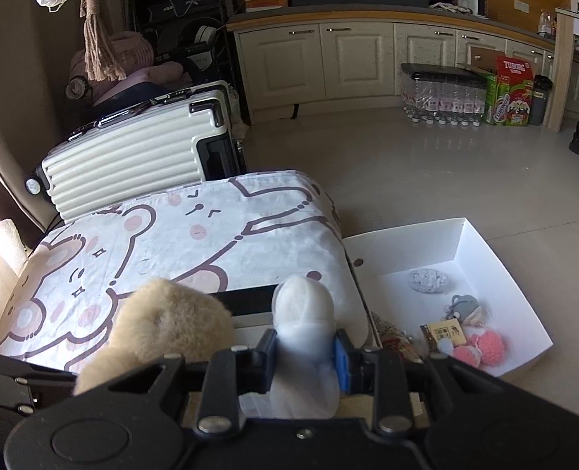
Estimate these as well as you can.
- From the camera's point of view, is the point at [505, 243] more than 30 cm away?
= Yes.
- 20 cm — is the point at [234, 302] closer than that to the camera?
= No.
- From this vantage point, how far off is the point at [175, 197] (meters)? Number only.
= 0.614
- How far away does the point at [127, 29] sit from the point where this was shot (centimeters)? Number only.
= 112.3
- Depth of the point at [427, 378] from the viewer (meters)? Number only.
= 0.076
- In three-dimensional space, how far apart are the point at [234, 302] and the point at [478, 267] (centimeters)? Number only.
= 45.6
